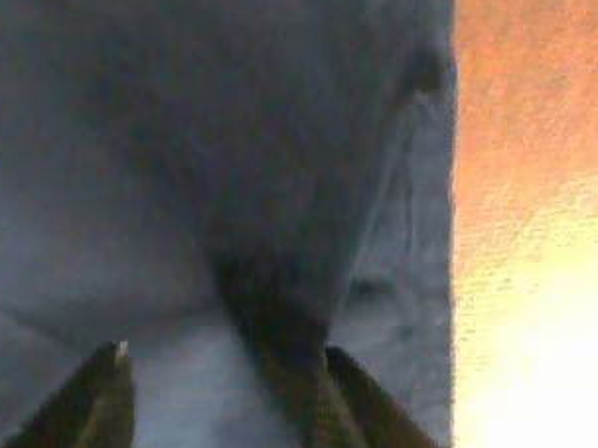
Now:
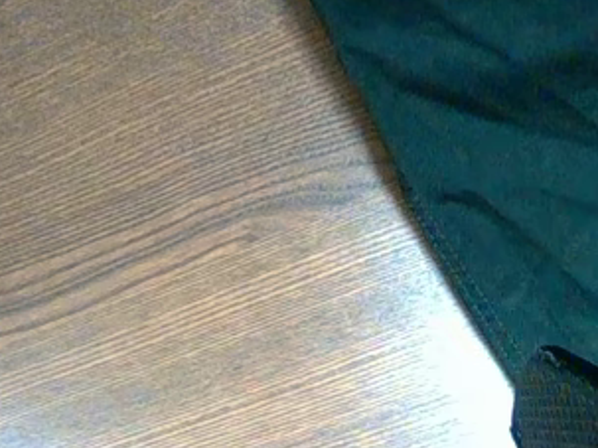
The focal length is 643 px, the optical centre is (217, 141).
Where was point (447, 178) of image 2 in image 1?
out of view
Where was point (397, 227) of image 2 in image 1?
out of view
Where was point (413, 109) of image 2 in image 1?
out of view
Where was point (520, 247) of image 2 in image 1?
out of view
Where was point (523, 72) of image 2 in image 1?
out of view
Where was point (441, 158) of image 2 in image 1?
out of view
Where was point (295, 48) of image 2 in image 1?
out of view
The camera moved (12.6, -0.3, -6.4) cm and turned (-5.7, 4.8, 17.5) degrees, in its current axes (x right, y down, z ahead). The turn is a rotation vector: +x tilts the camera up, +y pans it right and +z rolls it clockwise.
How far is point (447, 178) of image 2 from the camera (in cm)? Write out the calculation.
In image 1: out of view, so can't triangulate
Depth by eye ≈ 26.2 cm
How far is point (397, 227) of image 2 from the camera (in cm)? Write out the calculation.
In image 1: out of view, so can't triangulate
Depth by eye ≈ 28.0 cm
